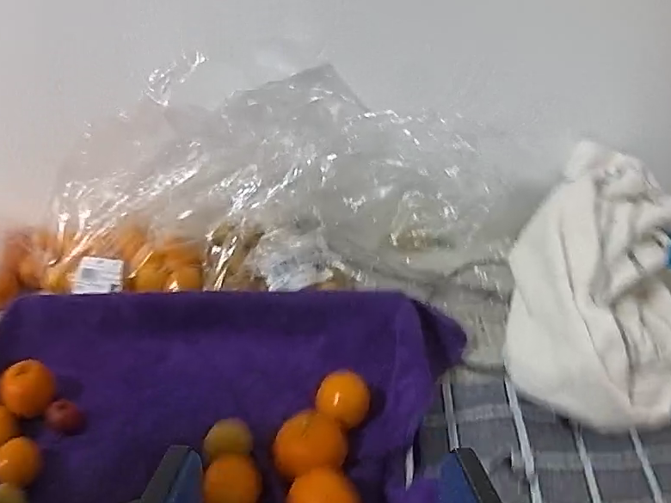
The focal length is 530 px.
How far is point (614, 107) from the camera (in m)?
0.44
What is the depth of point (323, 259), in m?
0.41
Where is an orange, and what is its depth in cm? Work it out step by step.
Position in the image: (308, 442)
Edges: (273, 451), (344, 433)
Span in pixels = √((344 - 273)² + (451 - 433)²) = 73 px
True span ≈ 4.0 cm
Distance = focal length · true span / span in pixels = 530 · 4.0 / 73 = 29.0 cm
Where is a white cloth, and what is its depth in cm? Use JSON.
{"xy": [594, 325], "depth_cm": 28.5}
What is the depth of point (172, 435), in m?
0.33
